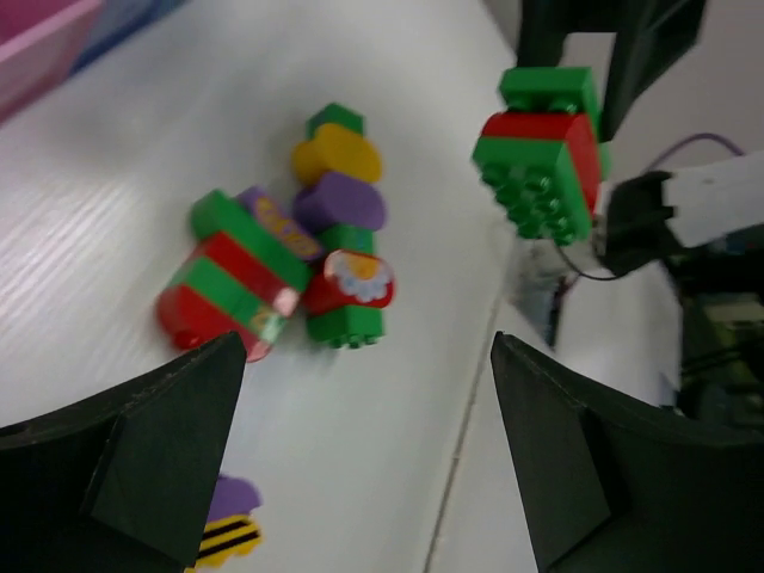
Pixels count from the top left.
Which way must you shift to be aligned with the narrow pink bin seen at (43, 32): left or right?
[A] right [B] left
-> [B]
Which way must you shift to be aligned with the green brick seen at (216, 214): left or right?
[A] right [B] left
-> [B]
What's the range from the camera to the narrow pink bin seen at (43, 32)?
[A] 8.5 centimetres [B] 17.7 centimetres
-> [B]
Range to the green brick seen at (216, 214)?
[A] 6.4 centimetres [B] 26.4 centimetres [C] 3.2 centimetres [D] 13.0 centimetres
-> [B]
